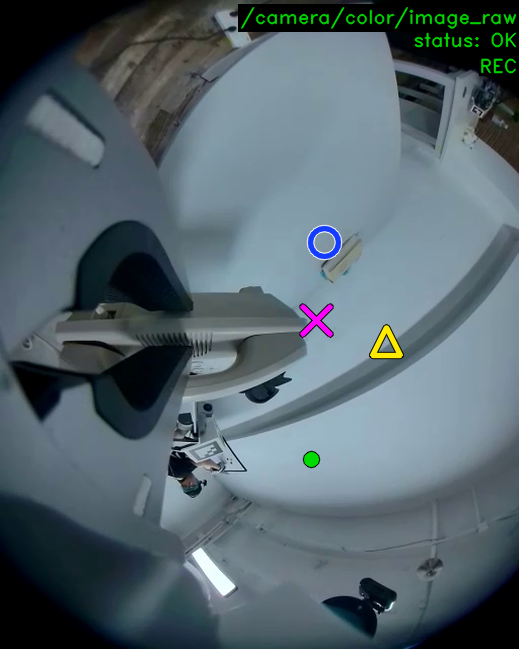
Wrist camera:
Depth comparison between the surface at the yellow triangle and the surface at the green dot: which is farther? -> surface at the green dot
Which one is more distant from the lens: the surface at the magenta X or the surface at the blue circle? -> surface at the magenta X
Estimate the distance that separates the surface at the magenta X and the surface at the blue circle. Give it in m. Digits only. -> 0.724
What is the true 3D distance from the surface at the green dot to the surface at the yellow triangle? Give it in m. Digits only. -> 1.325
